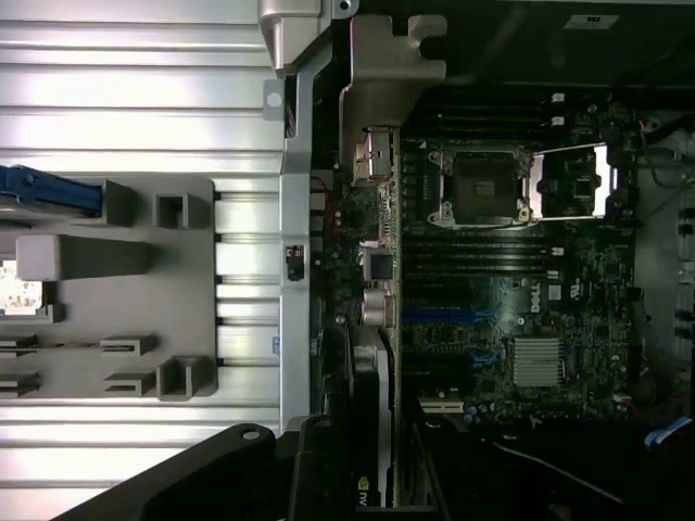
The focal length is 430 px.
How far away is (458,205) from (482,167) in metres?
0.04

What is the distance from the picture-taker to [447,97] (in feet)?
1.27

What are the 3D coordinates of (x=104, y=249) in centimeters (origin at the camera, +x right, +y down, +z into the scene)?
(-18.4, -1.3, 32.3)

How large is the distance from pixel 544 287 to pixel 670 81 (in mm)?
210

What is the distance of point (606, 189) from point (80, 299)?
47.4cm

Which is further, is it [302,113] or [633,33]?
[633,33]

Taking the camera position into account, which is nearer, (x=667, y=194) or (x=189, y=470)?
(x=189, y=470)

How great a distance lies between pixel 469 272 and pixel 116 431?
37.2 cm

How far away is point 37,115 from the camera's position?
0.41m

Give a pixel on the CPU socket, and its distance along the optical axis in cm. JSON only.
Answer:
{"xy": [488, 190], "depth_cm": 38.9}

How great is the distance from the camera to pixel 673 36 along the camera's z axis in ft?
0.96

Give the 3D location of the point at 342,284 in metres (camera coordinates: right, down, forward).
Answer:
(-0.004, 0.018, 0.392)

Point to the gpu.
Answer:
(375, 271)

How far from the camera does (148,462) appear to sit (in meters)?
0.41

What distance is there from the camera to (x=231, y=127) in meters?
0.40

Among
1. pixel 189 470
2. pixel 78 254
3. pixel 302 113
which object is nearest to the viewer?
pixel 189 470

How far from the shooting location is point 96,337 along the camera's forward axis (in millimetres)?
403

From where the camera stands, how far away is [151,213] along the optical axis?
0.40 m

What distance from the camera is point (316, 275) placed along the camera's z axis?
383mm
